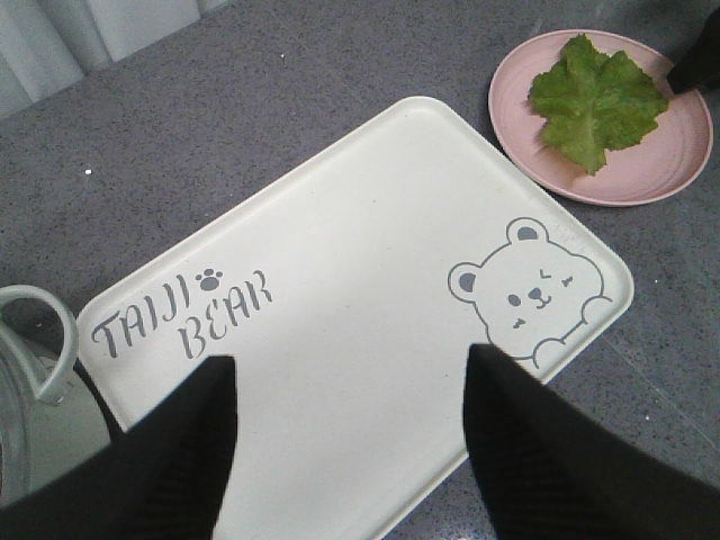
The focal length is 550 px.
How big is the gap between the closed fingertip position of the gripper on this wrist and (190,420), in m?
0.042

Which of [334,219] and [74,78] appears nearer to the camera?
[334,219]

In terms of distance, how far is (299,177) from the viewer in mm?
493

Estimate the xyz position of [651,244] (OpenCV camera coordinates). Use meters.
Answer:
(0.257, 0.000, 0.475)

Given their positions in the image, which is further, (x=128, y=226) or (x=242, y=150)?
(x=242, y=150)

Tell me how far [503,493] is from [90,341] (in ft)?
1.311

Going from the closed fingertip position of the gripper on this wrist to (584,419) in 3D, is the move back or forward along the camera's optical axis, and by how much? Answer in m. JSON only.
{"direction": "back", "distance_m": 0.033}

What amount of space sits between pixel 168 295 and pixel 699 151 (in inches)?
18.70

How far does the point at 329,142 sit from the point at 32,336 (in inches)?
11.58

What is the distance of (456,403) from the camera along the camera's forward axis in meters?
0.409

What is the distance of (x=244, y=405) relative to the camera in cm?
40.7

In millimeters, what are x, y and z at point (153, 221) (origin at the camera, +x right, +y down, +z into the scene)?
(-168, -21, 480)

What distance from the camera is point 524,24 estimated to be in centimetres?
59.2

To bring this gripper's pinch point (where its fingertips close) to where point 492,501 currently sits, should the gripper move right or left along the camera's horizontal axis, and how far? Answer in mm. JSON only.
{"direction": "right", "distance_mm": 26}

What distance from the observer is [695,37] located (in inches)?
23.24

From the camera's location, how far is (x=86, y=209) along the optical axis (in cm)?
48.5

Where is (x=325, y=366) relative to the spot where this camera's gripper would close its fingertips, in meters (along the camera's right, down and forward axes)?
(-0.017, 0.062, 0.300)

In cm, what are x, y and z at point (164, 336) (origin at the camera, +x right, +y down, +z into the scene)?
(-14.1, 7.1, 42.9)

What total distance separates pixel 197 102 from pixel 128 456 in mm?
507

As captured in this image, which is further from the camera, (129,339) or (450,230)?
(450,230)

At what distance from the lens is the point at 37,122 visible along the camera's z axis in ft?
1.734

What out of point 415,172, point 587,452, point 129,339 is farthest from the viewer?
point 415,172

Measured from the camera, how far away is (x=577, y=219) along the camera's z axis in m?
0.486

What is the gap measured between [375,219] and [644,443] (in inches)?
10.30

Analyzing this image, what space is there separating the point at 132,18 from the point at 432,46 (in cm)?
29.8

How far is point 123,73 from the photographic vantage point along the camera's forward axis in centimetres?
55.7

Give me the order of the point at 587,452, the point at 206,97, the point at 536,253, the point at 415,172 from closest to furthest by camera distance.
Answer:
the point at 587,452, the point at 536,253, the point at 415,172, the point at 206,97
